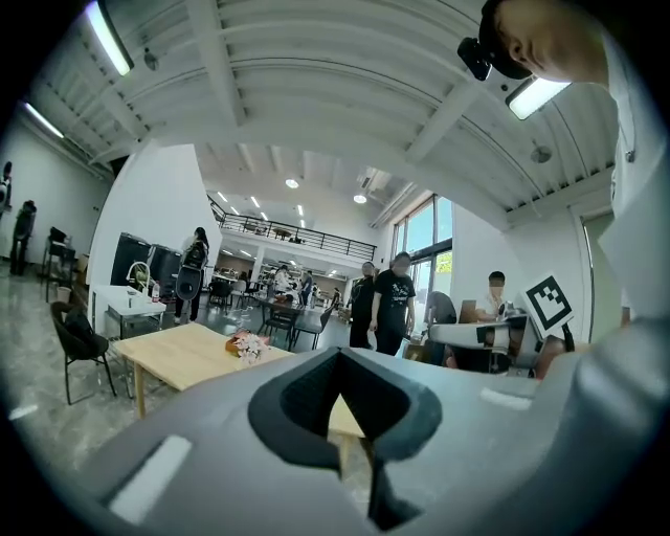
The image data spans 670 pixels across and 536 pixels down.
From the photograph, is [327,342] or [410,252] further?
[410,252]

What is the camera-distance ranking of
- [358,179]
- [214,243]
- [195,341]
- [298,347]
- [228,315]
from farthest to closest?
[358,179] → [214,243] → [228,315] → [298,347] → [195,341]

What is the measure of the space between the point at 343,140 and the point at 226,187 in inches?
337.01

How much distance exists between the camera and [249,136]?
49.17 inches

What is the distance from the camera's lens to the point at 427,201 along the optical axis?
14.378 feet

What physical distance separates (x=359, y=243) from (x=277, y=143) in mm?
6280

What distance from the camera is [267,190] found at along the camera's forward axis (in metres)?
7.09

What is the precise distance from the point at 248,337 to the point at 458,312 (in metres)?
3.20

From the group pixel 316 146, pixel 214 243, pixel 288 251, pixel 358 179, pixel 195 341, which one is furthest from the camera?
pixel 288 251

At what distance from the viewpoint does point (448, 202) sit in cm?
349.6

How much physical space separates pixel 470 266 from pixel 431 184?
184.4cm

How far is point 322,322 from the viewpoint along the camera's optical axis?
6.607 ft

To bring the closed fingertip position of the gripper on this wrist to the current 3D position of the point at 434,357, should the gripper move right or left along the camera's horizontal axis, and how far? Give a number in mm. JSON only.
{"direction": "right", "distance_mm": 1431}

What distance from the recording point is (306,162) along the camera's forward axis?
586.2cm

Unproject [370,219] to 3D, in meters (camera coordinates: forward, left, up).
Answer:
(7.527, -1.675, 2.484)

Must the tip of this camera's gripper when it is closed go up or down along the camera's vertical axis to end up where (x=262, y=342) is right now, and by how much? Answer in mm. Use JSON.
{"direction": "down", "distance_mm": 357}

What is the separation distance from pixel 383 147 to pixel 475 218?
2360 millimetres

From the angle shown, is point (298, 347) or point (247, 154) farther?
point (247, 154)

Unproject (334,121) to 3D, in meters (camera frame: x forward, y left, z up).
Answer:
(1.232, 0.017, 1.467)

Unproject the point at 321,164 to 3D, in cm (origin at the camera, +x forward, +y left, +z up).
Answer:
(591.7, 59.9, 439.7)

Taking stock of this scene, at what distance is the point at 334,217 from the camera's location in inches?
292.14

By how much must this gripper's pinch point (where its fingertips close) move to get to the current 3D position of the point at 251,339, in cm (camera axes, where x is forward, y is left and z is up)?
(64.5, 46.4, -32.7)

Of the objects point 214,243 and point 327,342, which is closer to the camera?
point 327,342

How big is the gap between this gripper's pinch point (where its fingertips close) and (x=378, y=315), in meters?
1.73

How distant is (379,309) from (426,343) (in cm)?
147.1

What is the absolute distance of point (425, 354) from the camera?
2.27 m

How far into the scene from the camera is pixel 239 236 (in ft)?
21.18
